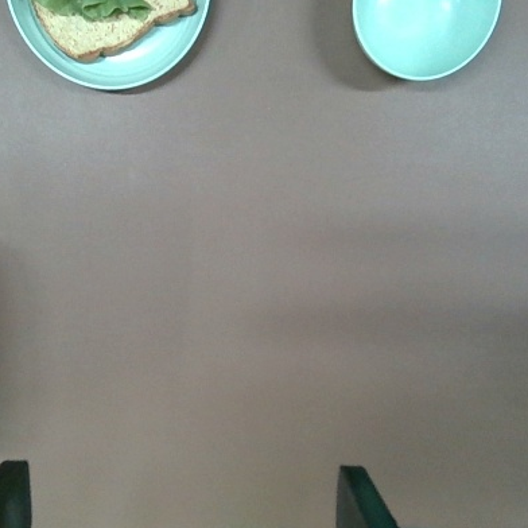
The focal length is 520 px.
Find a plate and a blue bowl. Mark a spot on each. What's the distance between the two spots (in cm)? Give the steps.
Plate: at (166, 45), depth ≈ 52.5 cm
Blue bowl: at (423, 20), depth ≈ 51.7 cm
Difference in the image plane ≈ 25.8 cm
Depth difference = 52.5 − 51.7 = 0.8 cm
Distance = √(difference in the image plane² + depth difference²) = √(25.8² + 0.8²) = 25.8 cm
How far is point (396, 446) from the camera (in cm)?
64.8
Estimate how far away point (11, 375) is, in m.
0.625
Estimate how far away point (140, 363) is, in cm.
62.1
